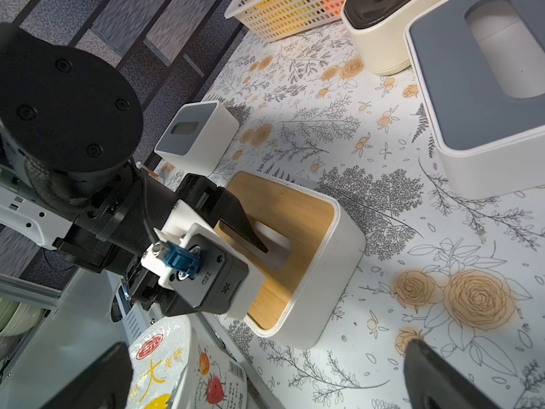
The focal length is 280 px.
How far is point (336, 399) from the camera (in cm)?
21.9
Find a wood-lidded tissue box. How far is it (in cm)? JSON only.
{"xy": [298, 210], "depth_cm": 25.7}
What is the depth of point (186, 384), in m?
0.197
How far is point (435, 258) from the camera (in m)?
0.222
